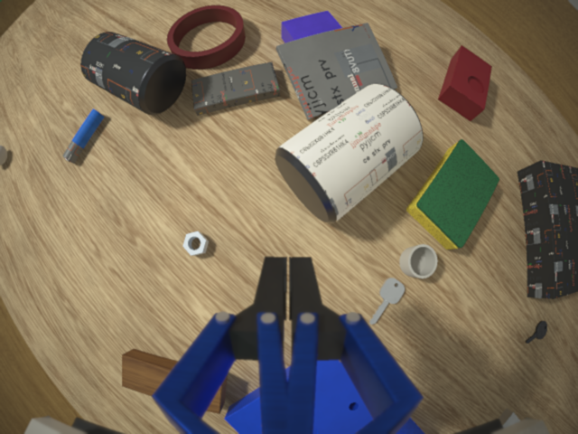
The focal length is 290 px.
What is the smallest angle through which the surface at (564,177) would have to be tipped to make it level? 0 deg
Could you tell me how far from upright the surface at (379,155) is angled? 55 deg
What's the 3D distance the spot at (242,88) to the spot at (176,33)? 13 centimeters
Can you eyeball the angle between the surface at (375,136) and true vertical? 76 deg
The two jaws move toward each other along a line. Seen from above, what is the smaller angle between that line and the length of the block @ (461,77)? 61 deg
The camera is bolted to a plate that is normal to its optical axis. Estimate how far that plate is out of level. 10 deg
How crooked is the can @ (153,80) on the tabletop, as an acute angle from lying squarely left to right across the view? 32 deg
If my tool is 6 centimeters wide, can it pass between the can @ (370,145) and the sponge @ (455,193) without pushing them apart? no
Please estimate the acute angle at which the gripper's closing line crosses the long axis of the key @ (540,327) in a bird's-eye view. 7 deg
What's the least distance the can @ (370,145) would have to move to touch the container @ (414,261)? 6 centimeters
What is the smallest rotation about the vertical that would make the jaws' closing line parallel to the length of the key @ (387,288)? 55 deg
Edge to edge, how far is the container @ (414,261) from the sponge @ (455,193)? 2 centimeters
